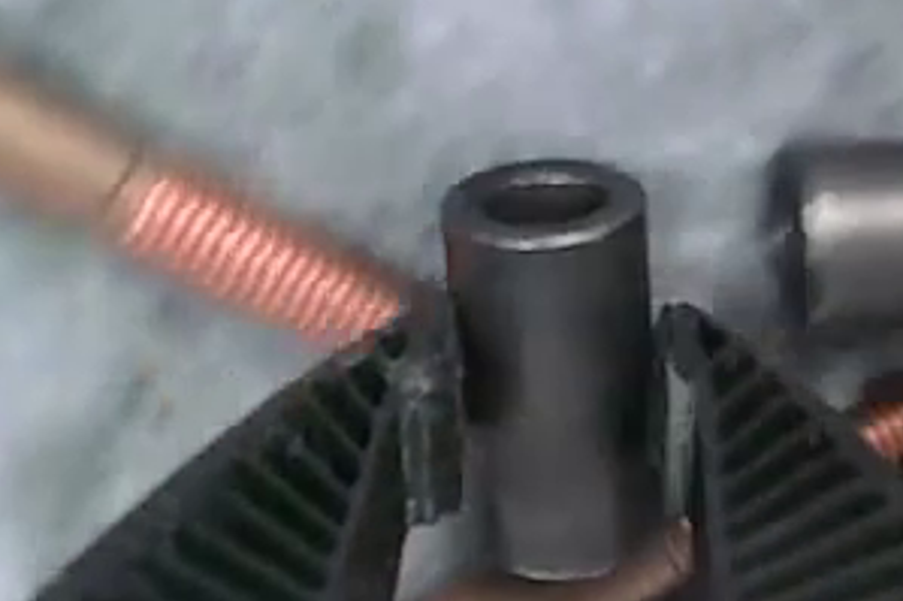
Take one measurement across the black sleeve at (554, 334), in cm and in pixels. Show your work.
Actual size ≈ 3.6 cm
Edge pixels: (539, 162), (576, 577)
Apparent size = sqrt((576 - 539)^2 + (577 - 162)^2) = 417 px
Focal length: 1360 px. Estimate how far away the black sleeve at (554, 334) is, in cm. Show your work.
Distance = focal length * actual size / apparent size = 1360 * 3.6 / 417 = 11.7 cm
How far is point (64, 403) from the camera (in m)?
0.134
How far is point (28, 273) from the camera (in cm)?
12.9
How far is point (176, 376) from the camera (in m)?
0.135
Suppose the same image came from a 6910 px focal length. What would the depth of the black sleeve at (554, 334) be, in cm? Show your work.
Distance = focal length * actual size / apparent size = 6910 * 3.6 / 417 = 59.7 cm
